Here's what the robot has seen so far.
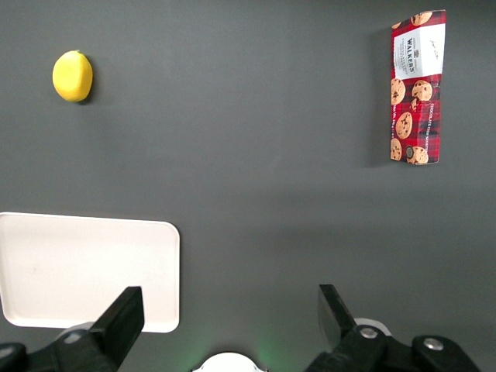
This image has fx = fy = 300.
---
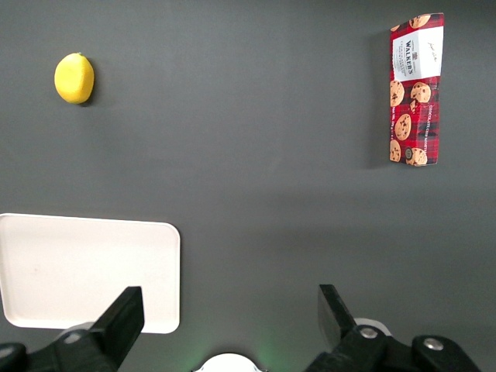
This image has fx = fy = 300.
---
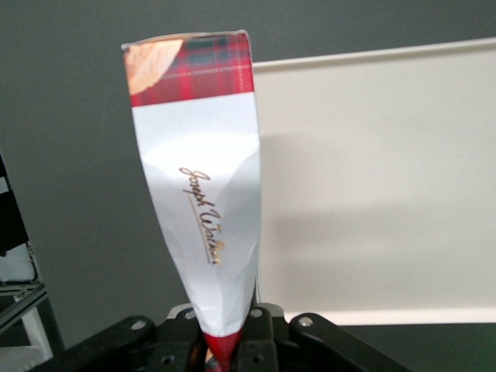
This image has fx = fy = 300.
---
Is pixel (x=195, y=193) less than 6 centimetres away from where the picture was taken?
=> nope
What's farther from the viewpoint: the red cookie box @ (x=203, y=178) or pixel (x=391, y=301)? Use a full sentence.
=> Between the red cookie box @ (x=203, y=178) and pixel (x=391, y=301), the one lying at greater depth is pixel (x=391, y=301).
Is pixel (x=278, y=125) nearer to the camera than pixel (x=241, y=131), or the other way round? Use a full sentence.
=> Looking at pixel (x=241, y=131) and pixel (x=278, y=125), the camera sits closer to pixel (x=241, y=131).
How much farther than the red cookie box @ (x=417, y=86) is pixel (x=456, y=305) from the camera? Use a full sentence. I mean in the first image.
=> The camera's distance to pixel (x=456, y=305) is greater than its distance to the red cookie box @ (x=417, y=86) by 17.1 centimetres.
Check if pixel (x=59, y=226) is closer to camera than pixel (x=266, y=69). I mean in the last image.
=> nope
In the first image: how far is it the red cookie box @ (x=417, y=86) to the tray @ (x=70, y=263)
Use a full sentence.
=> The tray @ (x=70, y=263) lies at a distance from the red cookie box @ (x=417, y=86) of about 73.2 centimetres.
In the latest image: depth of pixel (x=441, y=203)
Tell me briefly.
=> Pixel (x=441, y=203) lies at roughly 28.1 centimetres from the camera.
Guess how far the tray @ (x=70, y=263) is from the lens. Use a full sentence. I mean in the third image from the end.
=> In camera coordinates, the tray @ (x=70, y=263) has a depth of 61.6 centimetres.
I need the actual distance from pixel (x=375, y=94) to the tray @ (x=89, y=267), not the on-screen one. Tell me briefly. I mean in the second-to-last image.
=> The distance from pixel (x=375, y=94) to the tray @ (x=89, y=267) is 66.4 centimetres.
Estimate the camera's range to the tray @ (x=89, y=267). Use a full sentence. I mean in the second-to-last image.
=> The photo places the tray @ (x=89, y=267) at a depth of 62.1 centimetres.
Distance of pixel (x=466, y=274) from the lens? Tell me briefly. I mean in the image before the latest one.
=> Looking through the camera, pixel (x=466, y=274) is about 64.4 centimetres away.
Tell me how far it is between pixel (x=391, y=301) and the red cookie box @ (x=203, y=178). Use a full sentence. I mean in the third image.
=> Going straight from pixel (x=391, y=301) to the red cookie box @ (x=203, y=178) covers 30.2 centimetres.
